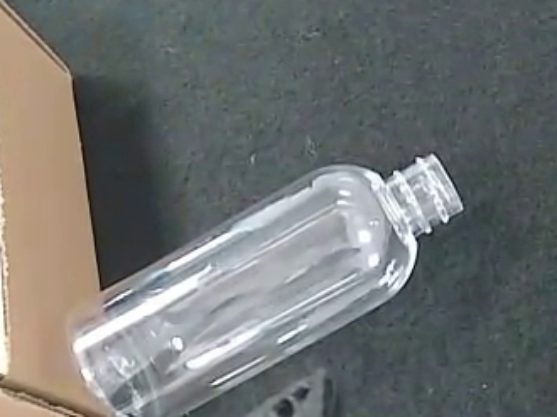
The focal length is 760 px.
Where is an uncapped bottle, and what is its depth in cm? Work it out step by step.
Pixel: (257, 294)
Opposite edges: (89, 385), (449, 179)
Size in the image = √((449 - 89)² + (385 - 179)²) = 415 px
Physical size ≈ 10.9 cm
Depth = focal length × physical size / size in the image = 760 × 10.9 / 415 = 20.0 cm
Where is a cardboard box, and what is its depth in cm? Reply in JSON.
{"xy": [31, 184], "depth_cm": 23.2}
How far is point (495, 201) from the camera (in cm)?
23.5
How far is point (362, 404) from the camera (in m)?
0.22
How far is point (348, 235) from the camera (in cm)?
20.4
